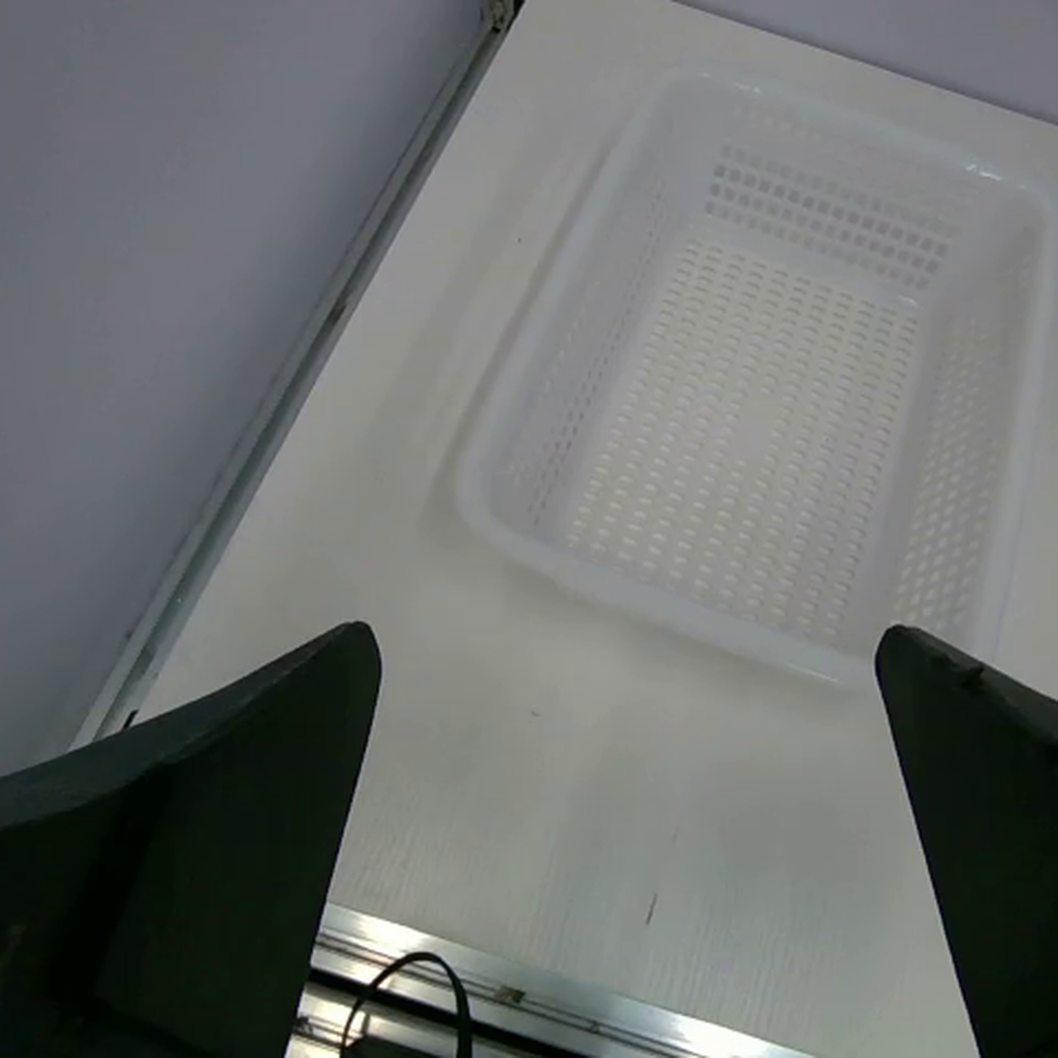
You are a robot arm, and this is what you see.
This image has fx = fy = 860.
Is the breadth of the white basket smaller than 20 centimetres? no
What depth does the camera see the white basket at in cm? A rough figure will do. 54
